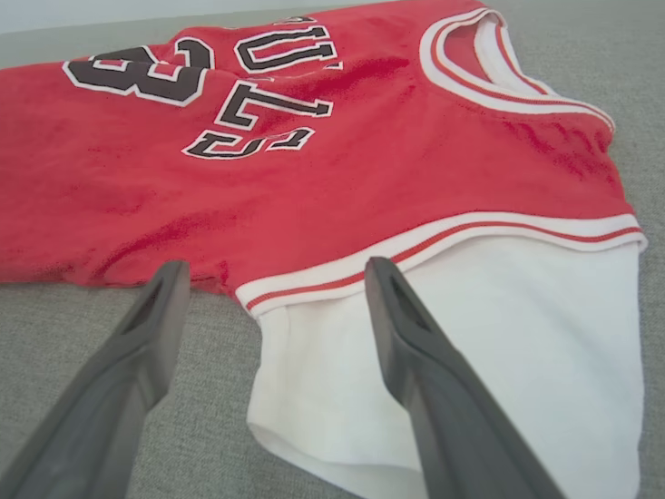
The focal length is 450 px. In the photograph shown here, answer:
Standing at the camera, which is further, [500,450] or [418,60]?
[418,60]

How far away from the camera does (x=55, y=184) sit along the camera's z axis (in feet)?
0.744

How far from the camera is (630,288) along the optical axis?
177mm

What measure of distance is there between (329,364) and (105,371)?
105 millimetres

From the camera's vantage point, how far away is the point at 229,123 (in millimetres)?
259

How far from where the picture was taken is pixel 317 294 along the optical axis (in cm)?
18.2

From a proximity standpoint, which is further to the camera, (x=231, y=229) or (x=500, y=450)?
(x=231, y=229)

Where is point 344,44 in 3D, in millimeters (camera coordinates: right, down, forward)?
(7, -131, 288)

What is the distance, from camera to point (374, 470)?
0.481ft

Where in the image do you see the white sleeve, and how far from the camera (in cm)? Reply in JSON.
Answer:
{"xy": [482, 353], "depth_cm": 16.4}

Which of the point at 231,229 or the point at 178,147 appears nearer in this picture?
the point at 231,229

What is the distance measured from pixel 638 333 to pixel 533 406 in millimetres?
51

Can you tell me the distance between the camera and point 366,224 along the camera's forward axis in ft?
0.672

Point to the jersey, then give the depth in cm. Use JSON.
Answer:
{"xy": [164, 172], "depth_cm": 23.4}

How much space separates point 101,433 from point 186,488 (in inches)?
4.13

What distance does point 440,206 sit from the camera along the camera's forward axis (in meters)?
0.206

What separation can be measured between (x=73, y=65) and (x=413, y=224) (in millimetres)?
220

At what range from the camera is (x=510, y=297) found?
0.174 m

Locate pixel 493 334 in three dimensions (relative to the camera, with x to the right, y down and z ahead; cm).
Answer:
(5.9, 3.1, 16.8)
